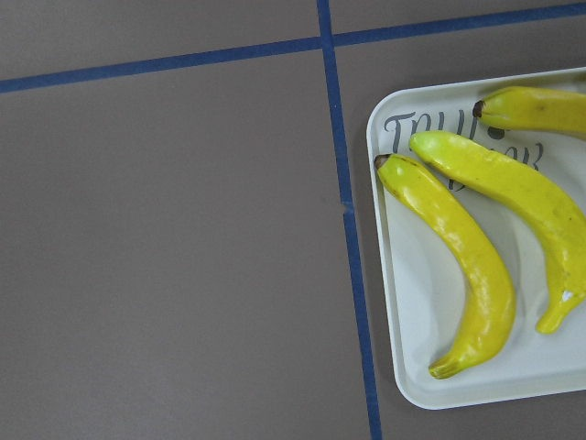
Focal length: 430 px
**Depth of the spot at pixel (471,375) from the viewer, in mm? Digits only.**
370

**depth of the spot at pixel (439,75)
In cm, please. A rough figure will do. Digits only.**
35

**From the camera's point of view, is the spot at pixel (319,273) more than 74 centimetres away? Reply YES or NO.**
NO

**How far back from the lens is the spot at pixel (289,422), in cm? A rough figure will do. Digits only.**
37

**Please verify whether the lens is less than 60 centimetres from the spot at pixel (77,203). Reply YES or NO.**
YES

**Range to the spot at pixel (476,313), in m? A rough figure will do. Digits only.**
0.34

